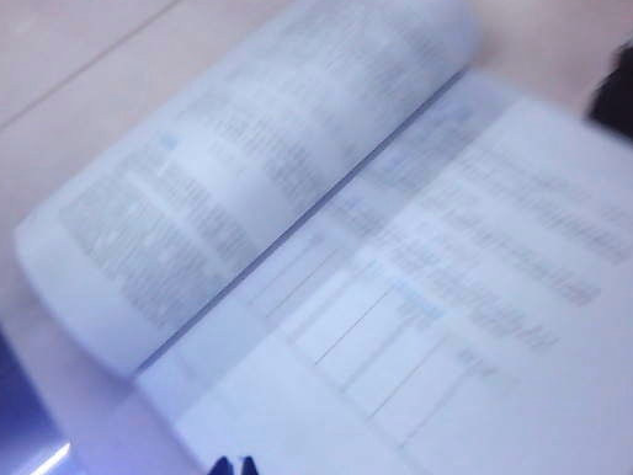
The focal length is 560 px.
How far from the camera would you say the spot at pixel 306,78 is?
Approximately 288 millimeters
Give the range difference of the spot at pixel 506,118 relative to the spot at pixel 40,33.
Approximately -166 millimeters
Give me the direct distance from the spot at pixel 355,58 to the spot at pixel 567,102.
Approximately 131 millimeters
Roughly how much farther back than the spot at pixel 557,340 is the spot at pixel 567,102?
Approximately 81 millimeters
